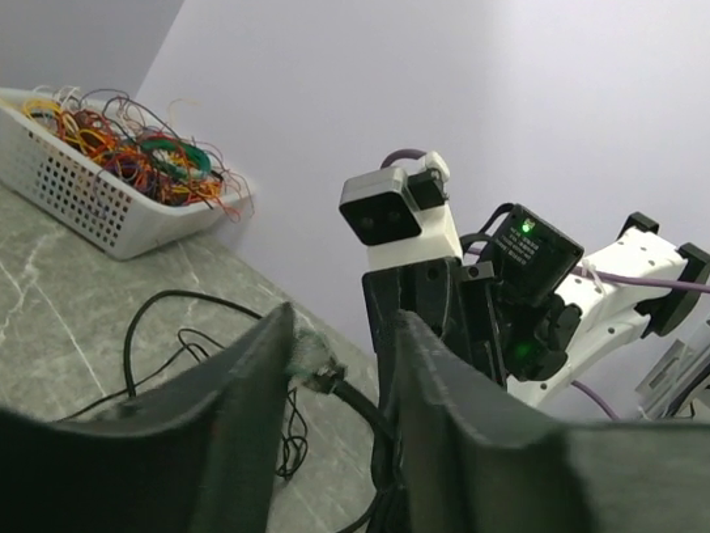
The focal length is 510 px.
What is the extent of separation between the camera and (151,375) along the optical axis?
0.51m

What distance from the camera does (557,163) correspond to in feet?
2.51

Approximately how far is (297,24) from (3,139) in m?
0.46

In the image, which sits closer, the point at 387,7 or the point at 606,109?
the point at 606,109

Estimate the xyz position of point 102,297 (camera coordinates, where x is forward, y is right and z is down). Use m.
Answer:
(0.565, -0.277, 0.034)

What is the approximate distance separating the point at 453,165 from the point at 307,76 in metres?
0.28

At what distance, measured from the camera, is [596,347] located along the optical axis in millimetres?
536

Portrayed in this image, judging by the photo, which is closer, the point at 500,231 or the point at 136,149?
the point at 500,231

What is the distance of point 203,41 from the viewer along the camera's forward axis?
874 millimetres

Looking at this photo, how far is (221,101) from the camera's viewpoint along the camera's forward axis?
885 millimetres

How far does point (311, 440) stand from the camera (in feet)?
1.86

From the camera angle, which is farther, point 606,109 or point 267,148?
point 267,148

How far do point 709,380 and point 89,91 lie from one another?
1.04 metres

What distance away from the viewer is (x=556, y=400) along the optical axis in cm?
82.4

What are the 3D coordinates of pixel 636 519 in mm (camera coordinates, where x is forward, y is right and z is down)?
(29, 16, 15)

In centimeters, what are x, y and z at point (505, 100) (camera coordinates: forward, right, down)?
(76.9, 22.9, -25.3)

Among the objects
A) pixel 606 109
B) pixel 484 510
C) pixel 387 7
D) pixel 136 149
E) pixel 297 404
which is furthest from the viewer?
pixel 387 7

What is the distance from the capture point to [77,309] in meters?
0.52

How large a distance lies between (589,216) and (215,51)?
0.67 metres

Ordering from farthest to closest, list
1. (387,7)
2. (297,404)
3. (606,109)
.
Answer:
(387,7)
(606,109)
(297,404)

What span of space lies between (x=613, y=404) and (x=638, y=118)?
44.5cm

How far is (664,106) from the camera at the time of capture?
2.353 ft

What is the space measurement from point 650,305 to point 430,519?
0.56m
